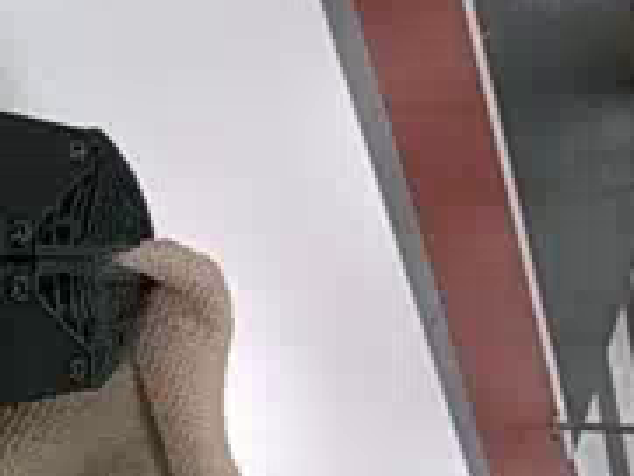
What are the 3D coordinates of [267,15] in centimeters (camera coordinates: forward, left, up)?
(52.7, 3.2, 15.1)

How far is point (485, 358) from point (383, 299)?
7.661 feet

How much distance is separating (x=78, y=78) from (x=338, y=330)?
0.863 feet

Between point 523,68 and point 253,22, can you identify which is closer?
point 253,22

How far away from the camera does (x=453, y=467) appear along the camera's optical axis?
698mm

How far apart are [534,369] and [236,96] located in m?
3.054

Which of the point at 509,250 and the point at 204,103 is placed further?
the point at 509,250

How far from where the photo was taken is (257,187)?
1.669 ft

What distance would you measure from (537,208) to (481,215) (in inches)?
29.19

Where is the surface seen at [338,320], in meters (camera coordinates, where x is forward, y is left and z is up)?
(0.571, -0.017, -0.062)

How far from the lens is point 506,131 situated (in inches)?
129.16

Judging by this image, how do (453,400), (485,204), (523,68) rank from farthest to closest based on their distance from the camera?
(523,68)
(485,204)
(453,400)

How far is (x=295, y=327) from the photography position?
0.530 meters

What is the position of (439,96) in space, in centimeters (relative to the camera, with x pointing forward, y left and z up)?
(270.0, -44.4, 50.8)

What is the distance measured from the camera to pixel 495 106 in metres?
3.183

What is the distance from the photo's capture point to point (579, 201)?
4147 millimetres

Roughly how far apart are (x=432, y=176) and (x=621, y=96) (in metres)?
3.326

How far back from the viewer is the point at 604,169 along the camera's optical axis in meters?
4.655

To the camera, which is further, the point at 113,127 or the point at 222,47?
the point at 222,47

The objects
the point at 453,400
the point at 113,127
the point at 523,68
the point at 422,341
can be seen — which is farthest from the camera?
the point at 523,68

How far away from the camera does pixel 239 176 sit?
495 mm

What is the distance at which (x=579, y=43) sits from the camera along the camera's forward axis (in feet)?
14.424

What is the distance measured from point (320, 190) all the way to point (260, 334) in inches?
4.82
